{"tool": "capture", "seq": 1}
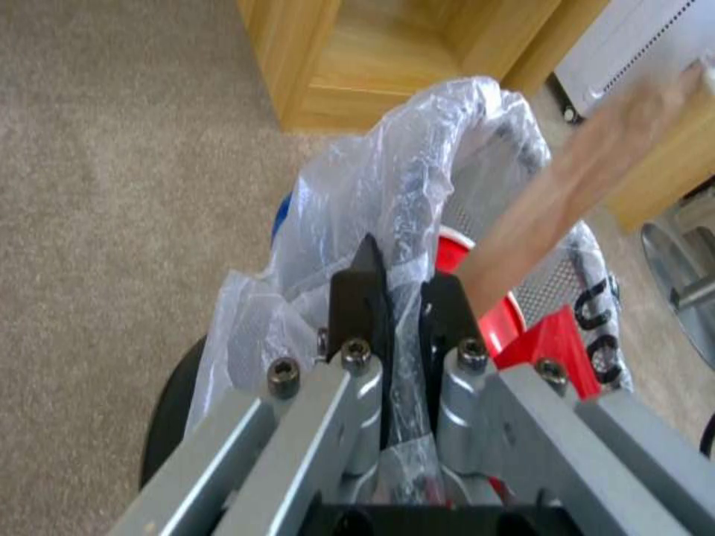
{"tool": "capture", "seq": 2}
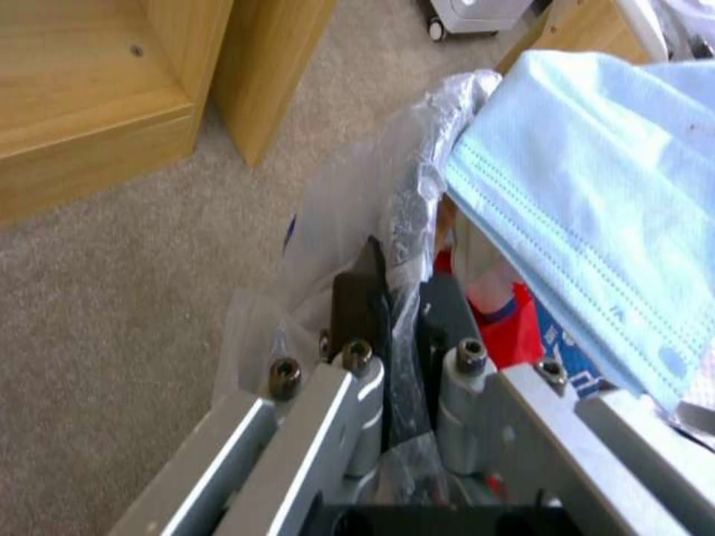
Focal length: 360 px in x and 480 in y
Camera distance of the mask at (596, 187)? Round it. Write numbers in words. Thirteen centimetres
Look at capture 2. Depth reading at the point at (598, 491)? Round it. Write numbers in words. Six centimetres
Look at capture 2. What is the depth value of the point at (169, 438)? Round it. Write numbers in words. Forty-one centimetres
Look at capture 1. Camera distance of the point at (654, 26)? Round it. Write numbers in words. One hundred thirty-five centimetres
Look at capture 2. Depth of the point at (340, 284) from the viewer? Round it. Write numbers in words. Eleven centimetres
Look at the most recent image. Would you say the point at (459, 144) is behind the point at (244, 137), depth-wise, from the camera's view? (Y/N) N
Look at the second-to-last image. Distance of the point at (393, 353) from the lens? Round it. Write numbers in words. Eleven centimetres
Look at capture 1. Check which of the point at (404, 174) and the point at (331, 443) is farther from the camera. The point at (404, 174)
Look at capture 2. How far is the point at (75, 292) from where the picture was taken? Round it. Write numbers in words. Forty-one centimetres
